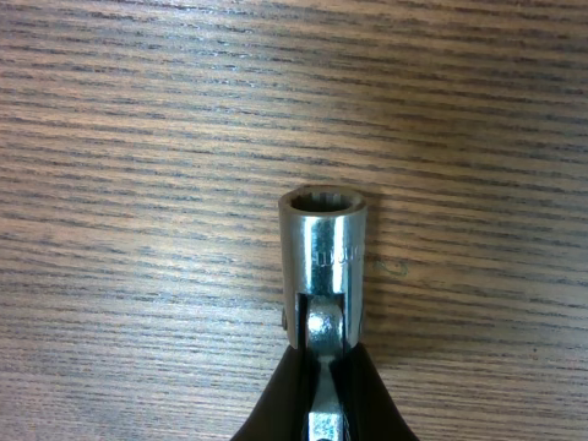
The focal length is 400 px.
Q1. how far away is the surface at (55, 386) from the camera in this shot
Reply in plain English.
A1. The surface at (55, 386) sits about 11.8cm away.

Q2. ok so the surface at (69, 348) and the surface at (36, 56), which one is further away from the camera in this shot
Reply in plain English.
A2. The surface at (69, 348) is further away.

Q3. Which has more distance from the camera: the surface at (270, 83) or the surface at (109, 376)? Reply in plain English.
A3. The surface at (109, 376) is further away.

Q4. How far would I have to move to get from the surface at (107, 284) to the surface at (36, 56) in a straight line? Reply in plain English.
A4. My estimate is 5.2cm.

